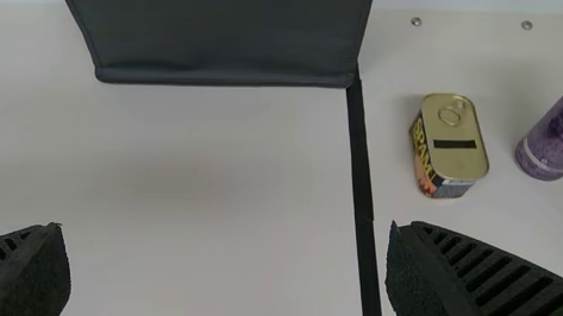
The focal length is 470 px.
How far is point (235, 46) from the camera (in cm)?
49.4
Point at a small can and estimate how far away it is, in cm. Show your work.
Pixel: (449, 150)
Endpoints: (437, 94), (457, 196)
Apparent size = sqrt((457 - 437)**2 + (196 - 94)**2) = 104 px
Actual size ~ 11.0 cm
Distance = focal length * actual size / apparent size = 470 * 11.0 / 104 = 49.7 cm
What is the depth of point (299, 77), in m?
0.530
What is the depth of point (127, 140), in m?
0.505
